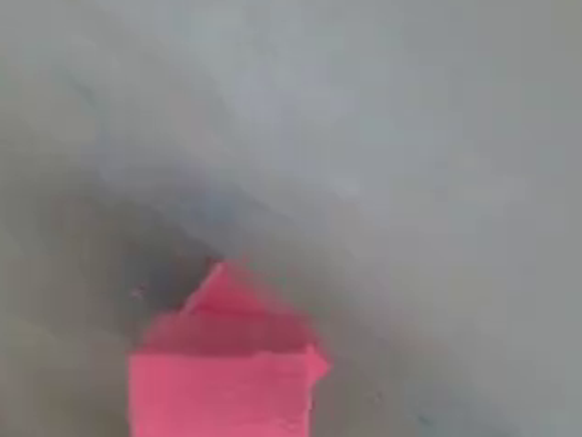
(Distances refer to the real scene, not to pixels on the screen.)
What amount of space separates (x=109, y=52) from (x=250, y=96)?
0.07m

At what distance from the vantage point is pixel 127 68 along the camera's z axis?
34.2 centimetres

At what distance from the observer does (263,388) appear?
23.4 centimetres

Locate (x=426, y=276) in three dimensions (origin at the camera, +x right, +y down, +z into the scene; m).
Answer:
(0.067, 0.029, 0.360)

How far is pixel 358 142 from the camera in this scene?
353mm

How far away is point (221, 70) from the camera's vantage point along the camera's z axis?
1.133 ft

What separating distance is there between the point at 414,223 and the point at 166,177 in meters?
0.12

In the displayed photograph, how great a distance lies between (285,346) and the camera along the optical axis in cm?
24.7

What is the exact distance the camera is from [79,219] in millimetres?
347

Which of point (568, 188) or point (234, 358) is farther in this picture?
point (568, 188)

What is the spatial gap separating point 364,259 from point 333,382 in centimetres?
6.5

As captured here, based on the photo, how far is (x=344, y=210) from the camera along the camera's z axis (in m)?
0.35

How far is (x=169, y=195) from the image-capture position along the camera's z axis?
1.144ft

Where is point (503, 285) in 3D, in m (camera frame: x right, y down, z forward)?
(0.105, 0.034, 0.363)

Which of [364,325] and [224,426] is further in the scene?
[364,325]

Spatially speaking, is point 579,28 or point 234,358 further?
point 579,28

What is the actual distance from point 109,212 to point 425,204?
6.12 inches

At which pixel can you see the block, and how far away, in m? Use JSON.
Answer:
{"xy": [224, 417], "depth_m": 0.233}
